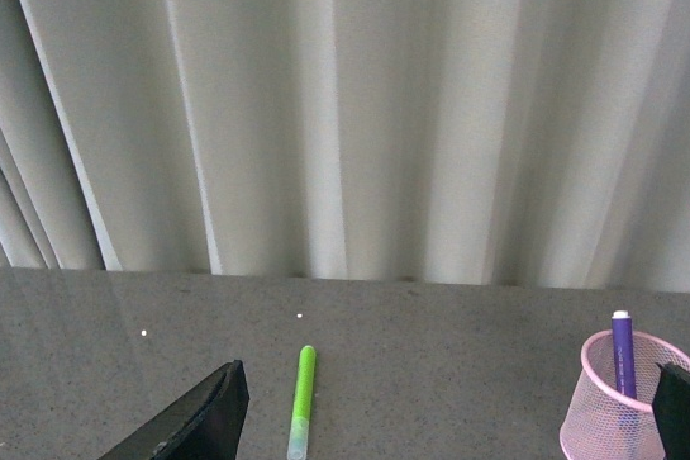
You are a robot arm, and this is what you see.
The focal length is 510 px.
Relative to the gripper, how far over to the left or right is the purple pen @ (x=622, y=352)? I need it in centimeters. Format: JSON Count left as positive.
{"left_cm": -16.8}
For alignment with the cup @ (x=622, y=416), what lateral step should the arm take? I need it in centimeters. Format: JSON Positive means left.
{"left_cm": -15.1}
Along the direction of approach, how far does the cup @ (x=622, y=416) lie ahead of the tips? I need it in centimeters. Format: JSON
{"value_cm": 18.4}
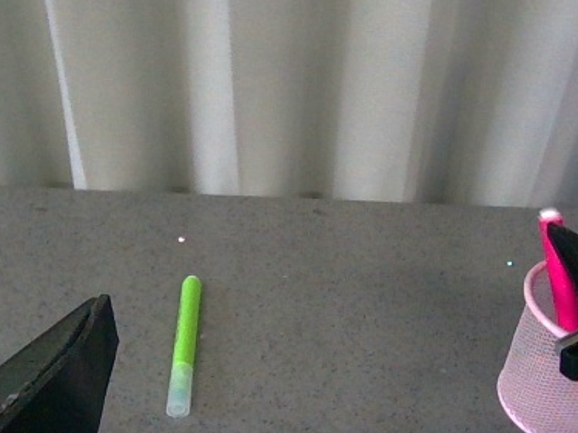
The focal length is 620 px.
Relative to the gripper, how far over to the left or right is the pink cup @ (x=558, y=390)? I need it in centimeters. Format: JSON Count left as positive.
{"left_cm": -15.1}
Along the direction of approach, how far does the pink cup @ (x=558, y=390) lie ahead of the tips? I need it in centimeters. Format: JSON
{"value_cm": 19.0}
